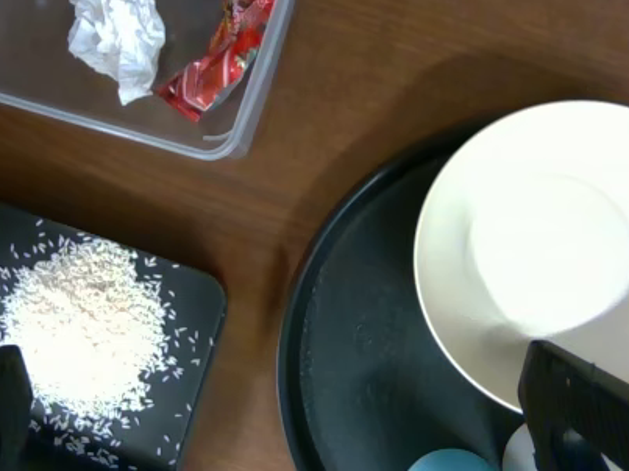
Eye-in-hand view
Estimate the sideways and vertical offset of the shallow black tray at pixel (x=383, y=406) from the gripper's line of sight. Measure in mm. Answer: Right 76 mm, down 231 mm.
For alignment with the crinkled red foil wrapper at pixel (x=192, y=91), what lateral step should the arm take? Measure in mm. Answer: Left 63 mm.
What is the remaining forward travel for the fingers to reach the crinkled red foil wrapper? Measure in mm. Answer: Roughly 294 mm.
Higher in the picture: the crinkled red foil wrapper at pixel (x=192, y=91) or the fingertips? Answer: The crinkled red foil wrapper at pixel (x=192, y=91).
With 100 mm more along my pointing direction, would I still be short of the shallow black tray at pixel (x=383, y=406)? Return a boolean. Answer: True
